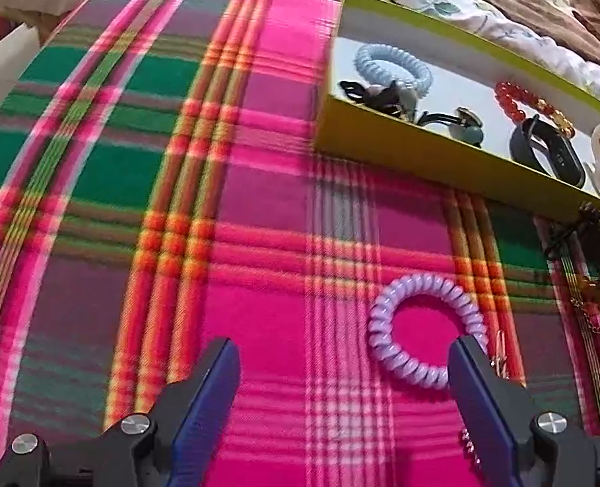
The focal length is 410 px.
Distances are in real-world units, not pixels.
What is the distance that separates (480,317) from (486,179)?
79 mm

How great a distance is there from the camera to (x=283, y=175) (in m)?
0.189

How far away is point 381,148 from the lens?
19.3 centimetres

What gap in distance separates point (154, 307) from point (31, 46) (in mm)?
1250

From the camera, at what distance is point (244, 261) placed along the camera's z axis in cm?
16.0

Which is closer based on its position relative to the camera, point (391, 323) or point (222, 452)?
point (222, 452)

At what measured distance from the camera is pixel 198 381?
96 mm

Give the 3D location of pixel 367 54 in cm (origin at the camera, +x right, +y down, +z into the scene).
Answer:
(4.4, -12.9, 25.2)

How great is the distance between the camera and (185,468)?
2.93 inches

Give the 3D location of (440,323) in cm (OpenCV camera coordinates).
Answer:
(6.0, 3.5, 16.4)

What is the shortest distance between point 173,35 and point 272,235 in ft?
0.537

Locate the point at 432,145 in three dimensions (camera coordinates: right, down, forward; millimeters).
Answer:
(63, -47, 185)

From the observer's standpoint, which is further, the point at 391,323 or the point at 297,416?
the point at 391,323

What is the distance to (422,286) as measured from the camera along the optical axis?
0.165 metres

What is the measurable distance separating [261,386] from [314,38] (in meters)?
0.235

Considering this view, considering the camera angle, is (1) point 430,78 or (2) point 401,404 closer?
(2) point 401,404

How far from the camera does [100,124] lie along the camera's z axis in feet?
0.591

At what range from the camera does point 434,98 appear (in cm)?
25.4

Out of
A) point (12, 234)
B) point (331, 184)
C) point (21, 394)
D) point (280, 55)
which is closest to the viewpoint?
point (21, 394)

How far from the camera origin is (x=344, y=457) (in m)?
0.127

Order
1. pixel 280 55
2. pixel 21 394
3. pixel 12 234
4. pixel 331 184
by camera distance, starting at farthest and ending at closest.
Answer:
1. pixel 280 55
2. pixel 331 184
3. pixel 12 234
4. pixel 21 394

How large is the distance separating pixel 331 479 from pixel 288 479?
1.5 centimetres

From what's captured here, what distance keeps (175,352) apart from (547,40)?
767mm
